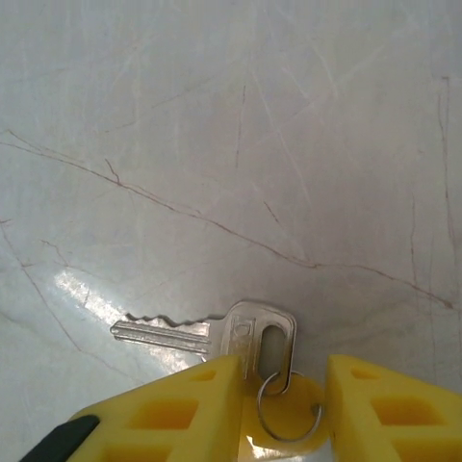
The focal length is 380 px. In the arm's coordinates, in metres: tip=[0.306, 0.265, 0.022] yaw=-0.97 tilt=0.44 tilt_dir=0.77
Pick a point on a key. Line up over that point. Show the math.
Key: at (211, 337)
Spot straight below the gripper: (285, 360)
Gap right in the image ≈ -0.021 m
Gap up in the image ≈ 0.006 m
Image right, in the arm's axes = (cos(yaw), sin(yaw)) = (cos(-0.97), sin(-0.97)) = (0.565, -0.825)
Image up, in the arm's axes = (-sin(yaw), cos(yaw)) = (0.825, 0.565)
Move = gap right × image right + gap up × image up = -0.021 × (0.565, -0.825) + 0.006 × (0.825, 0.565) = (-0.007, 0.021) m
New position = tip + move = (0.306, 0.265) + (-0.007, 0.021) = (0.299, 0.286) m
Distance to move = √((-0.007)² + 0.021²) = 0.022 m
Lined up already (within 0.02 m)? 0.022 ≥ 0.02, so no
